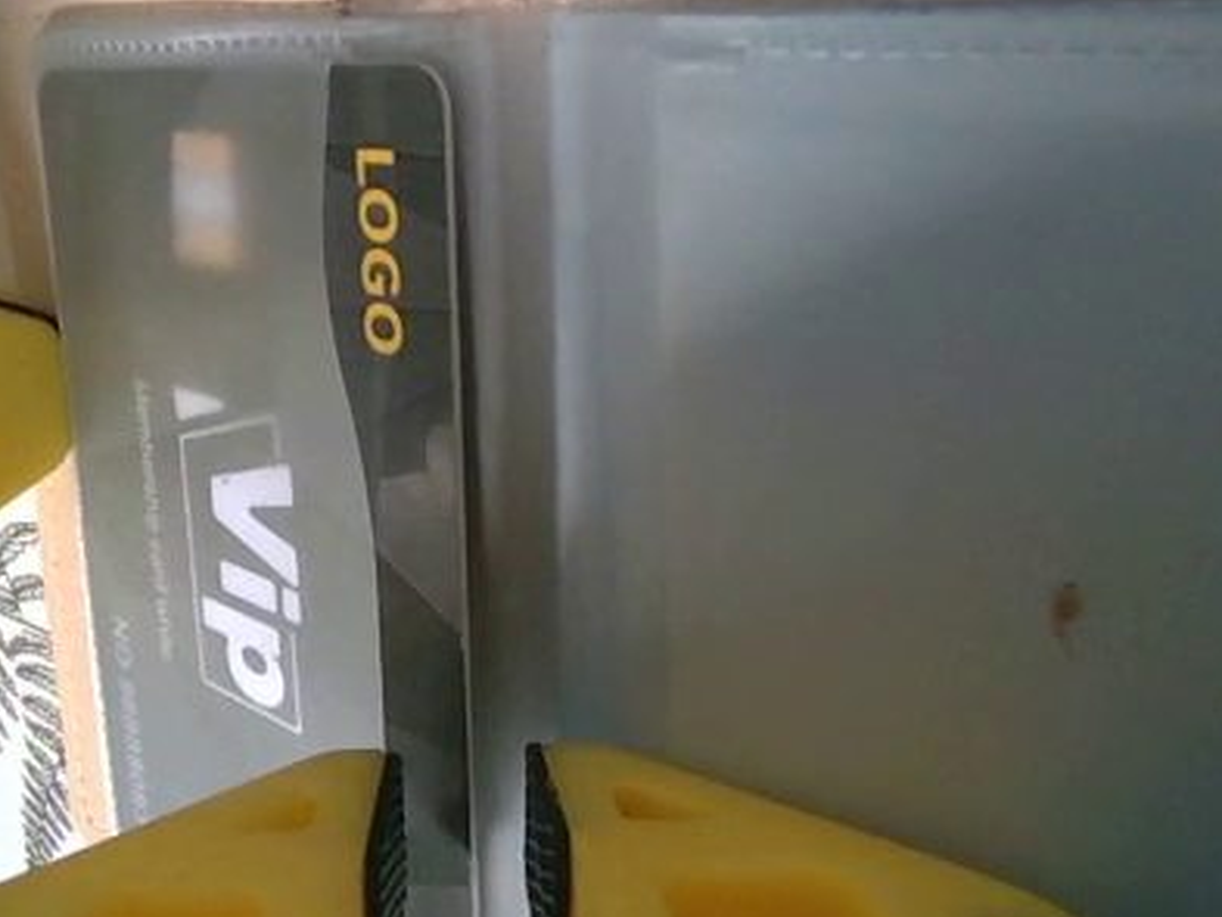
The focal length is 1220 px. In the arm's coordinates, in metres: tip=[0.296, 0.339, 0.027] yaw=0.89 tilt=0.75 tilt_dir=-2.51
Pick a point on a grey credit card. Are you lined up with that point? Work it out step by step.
Grey credit card: pixel (250, 212)
Spot straight below the gripper: (483, 788)
Gap right in the image ≈ -0.025 m
Gap up in the image ≈ 0.042 m
Image right, in the arm's axes = (cos(yaw), sin(yaw)) = (cos(0.89), sin(0.89)) = (0.629, 0.777)
Image up, in the arm's axes = (-sin(yaw), cos(yaw)) = (-0.777, 0.629)
Move = gap right × image right + gap up × image up = -0.025 × (0.629, 0.777) + 0.042 × (-0.777, 0.629) = (-0.048, 0.007) m
New position = tip + move = (0.296, 0.339) + (-0.048, 0.007) = (0.248, 0.346) m
Length of the move = √((-0.048)² + 0.007²) = 0.049 m
Lined up (within 0.02 m)? 0.049 ≥ 0.02, so no
